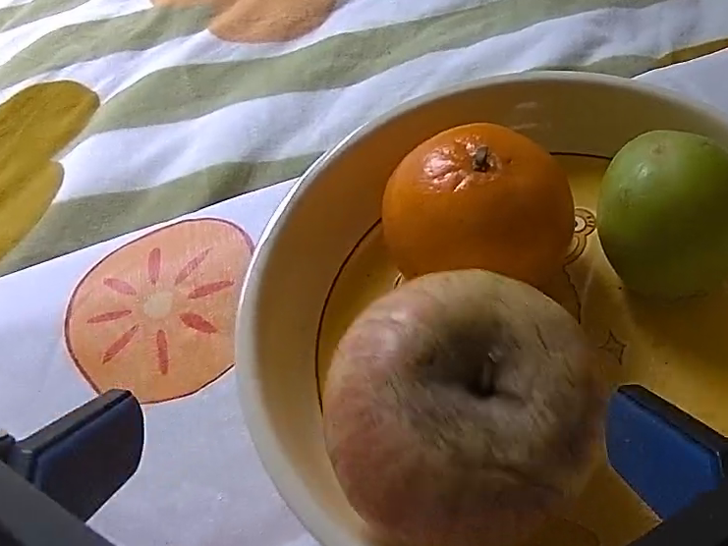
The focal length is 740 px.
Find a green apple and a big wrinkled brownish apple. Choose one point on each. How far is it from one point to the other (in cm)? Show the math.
Green apple: at (672, 192), depth ≈ 20.9 cm
Big wrinkled brownish apple: at (465, 392), depth ≈ 15.9 cm
Difference in the image plane ≈ 8.4 cm
Depth difference = 20.9 − 15.9 = 5.0 cm
Distance = √(difference in the image plane² + depth difference²) = √(8.4² + 5.0²) = 9.8 cm
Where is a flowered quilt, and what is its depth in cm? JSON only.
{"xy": [132, 42], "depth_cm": 68.6}
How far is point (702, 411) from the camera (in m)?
0.206
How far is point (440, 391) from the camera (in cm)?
15.8
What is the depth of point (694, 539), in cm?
7.1
